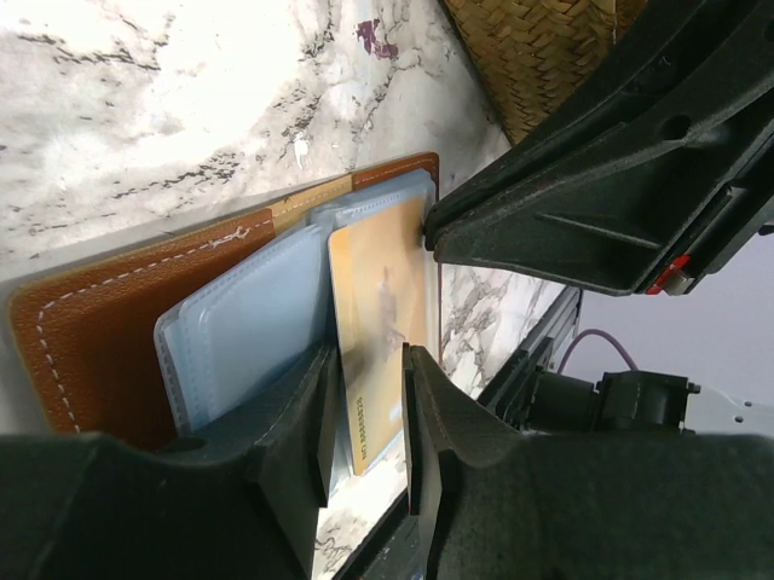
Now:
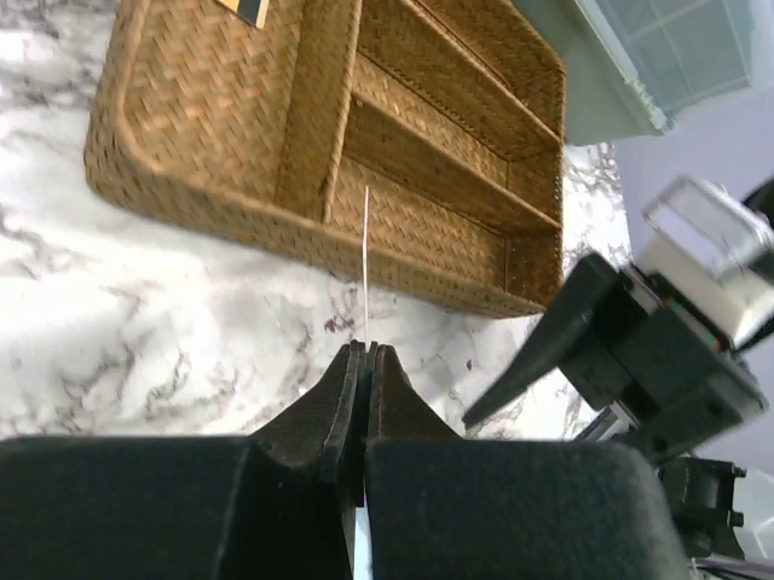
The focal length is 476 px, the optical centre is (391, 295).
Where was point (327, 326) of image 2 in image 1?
[361, 34]
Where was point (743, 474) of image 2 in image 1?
[697, 390]
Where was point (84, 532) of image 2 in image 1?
on the gripper
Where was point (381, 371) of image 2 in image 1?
on the gripper
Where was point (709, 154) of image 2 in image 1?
hidden
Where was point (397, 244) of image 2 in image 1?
out of view
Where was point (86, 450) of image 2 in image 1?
on the gripper
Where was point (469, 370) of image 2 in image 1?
hidden
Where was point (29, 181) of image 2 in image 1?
out of view
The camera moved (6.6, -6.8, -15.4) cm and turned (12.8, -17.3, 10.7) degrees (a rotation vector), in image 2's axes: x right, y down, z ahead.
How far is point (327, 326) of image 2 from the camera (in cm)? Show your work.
In image 1: (361, 34)
Lens distortion: small
Corrected for the turn = (361, 34) rotated by (-12.8, 17.3, -10.7) degrees = (467, 153)
Shift in y = 153 - 326 = -173 px
Pixels from centre = 153 - 295 = -142 px
Depth = (focal length * move down - pixels from centre * move ahead) / shift = (476 * (-6.8) - (-142) * (-15.4)) / (-173) = (-3236.8 - 2186.8) / (-173) = -5423.6 / (-173) = 31.4 cm
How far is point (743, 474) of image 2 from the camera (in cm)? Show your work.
In image 1: (697, 390)
Lens distortion: small
Corrected for the turn = (697, 390) rotated by (-12.8, 17.3, -10.7) degrees = (1029, 458)
Shift in x = 1029 - 743 = 286 px
Pixels from centre = 1029 - 391 = 638 px
Depth = (focal length * move right - pixels from centre * move ahead) / shift = (476 * 6.6 - 638 * (-15.4)) / 286 = (3141.6 - (-9825.2)) / 286 = 12966.8 / 286 = 45.3 cm
